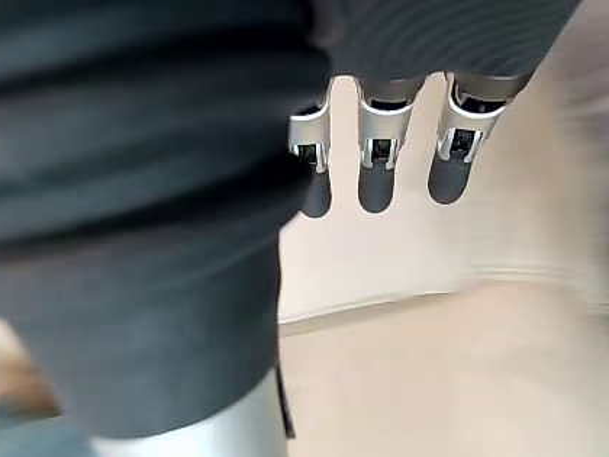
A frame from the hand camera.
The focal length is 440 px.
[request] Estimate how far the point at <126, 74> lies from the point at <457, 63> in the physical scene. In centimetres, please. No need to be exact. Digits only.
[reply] 6
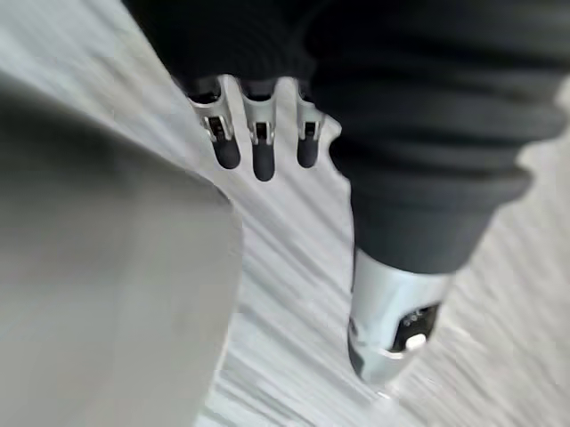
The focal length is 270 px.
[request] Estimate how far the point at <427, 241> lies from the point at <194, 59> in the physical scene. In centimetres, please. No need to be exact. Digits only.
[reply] 7
